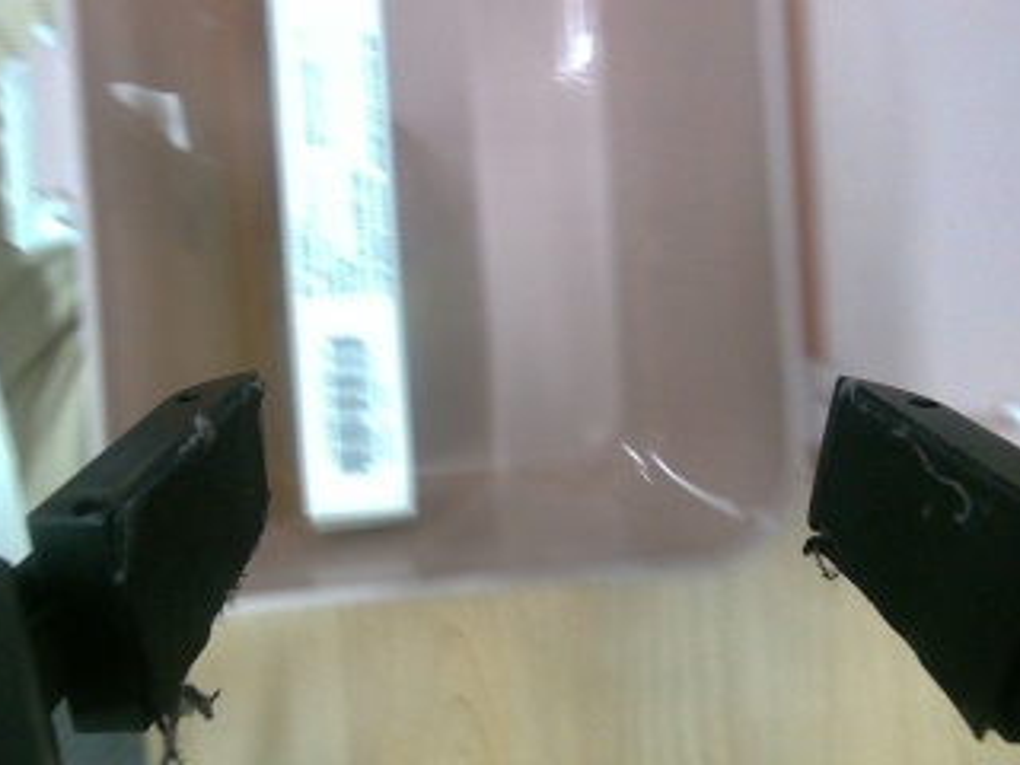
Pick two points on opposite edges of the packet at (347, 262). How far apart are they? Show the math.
Real size ≈ 2.9 cm
Opposite edges: (286, 266), (398, 259)
Size in the image = √((398 − 286)² + (266 − 259)²) = 112 px
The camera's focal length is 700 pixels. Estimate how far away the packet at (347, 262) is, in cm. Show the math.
Distance = focal length × real size / size in the image = 700 × 2.9 / 112 = 18.1 cm
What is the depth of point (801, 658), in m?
0.292
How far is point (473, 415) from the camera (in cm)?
28.0
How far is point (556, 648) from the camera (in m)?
0.285
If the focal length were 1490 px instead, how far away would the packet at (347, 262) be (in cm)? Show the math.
Distance = focal length × real size / size in the image = 1490 × 2.9 / 112 = 38.6 cm
